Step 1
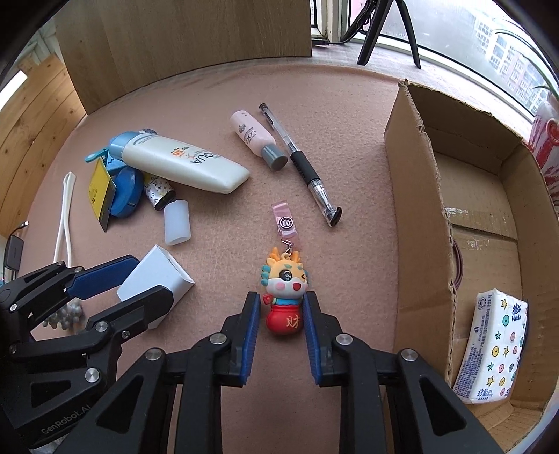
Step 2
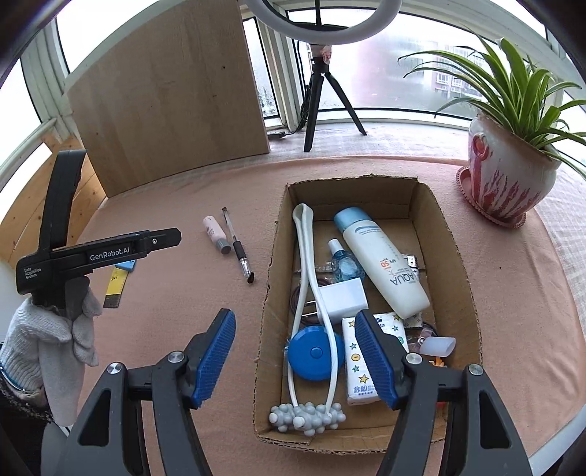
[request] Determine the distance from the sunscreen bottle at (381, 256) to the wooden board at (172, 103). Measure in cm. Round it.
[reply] 49 centimeters
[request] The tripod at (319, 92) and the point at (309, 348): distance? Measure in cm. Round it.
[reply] 42 centimeters
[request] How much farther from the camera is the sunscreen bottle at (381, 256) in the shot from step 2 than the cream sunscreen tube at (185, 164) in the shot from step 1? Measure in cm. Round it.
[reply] 7 centimeters
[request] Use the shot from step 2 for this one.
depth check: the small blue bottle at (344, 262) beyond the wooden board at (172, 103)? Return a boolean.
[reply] false
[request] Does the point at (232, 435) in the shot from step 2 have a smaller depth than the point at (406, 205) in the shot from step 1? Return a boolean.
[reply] false
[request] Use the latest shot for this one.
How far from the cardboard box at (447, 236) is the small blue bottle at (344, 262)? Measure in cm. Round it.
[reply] 11 centimeters
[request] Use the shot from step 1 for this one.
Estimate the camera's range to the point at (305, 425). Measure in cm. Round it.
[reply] 10 centimeters
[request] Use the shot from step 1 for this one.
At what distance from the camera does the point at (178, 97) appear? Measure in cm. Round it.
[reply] 23 centimeters
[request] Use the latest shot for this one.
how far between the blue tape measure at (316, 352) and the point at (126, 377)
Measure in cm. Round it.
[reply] 15 centimeters
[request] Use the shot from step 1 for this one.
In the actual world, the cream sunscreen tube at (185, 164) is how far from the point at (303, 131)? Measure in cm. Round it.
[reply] 11 centimeters
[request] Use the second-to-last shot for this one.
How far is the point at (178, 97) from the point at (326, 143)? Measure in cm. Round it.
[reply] 23 centimeters
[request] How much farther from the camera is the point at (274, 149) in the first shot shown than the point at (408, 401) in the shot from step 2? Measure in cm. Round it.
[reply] 10 centimeters
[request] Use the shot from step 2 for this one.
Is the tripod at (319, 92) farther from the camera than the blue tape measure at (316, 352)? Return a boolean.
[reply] true
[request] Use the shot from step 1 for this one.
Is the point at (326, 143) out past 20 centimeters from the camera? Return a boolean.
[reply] false
